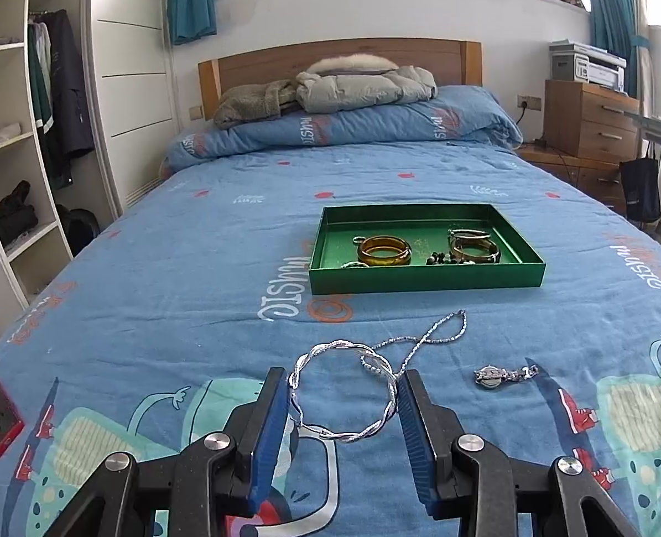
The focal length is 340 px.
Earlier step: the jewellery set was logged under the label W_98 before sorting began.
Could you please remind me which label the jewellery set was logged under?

The jewellery set was logged under the label W_98.

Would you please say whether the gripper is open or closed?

The gripper is partly open, with its jaws apart on either side of a twisted bangle.

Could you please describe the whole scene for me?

A gripper holds a twisted silver-coloured bangle above a bed with blue patterned bedding. A tray of jewellery sits on the bed, with a beaded strand and another small piece of jewellery lying in front of it. Behind are a wooden headboard, open shelves with hanging clothes, and a wooden drawer unit with a printer-like machine on top.

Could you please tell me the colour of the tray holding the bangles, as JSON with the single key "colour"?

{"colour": "green"}

Checking: how far is the green tray at (425, 284) from my camera right now? Use metres.

Approx. 0.395 meters.

